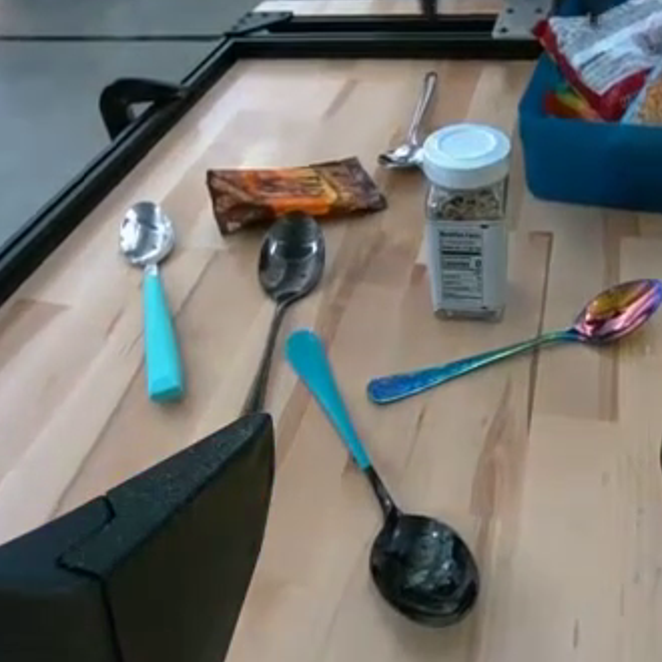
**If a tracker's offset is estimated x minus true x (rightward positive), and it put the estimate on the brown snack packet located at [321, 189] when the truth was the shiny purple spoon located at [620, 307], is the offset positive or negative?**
Negative

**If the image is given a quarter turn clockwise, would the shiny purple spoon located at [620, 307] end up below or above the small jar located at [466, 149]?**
Below

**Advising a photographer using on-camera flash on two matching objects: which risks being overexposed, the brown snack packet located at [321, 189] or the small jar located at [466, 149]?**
The small jar

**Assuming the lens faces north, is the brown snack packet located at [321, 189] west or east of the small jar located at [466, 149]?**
West

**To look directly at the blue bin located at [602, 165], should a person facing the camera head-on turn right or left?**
Left

